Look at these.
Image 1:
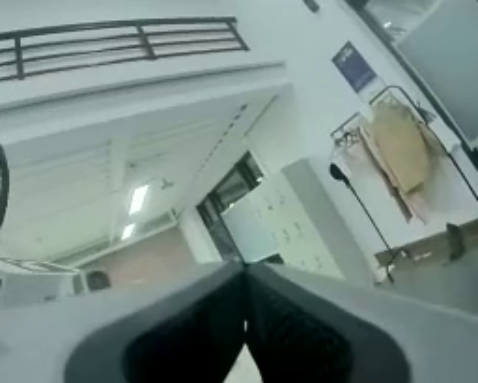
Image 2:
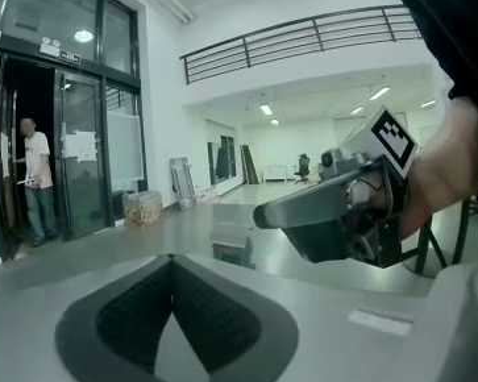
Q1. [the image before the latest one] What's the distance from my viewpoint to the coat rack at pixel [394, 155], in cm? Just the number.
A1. 209

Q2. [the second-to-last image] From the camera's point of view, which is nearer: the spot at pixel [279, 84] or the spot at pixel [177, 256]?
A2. spot at pixel [279, 84]

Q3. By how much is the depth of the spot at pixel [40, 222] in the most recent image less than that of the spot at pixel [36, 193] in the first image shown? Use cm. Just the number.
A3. 111

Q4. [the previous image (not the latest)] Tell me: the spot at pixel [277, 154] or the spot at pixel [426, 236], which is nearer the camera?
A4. spot at pixel [426, 236]

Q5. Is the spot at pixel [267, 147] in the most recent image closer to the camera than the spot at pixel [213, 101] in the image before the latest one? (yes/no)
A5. no

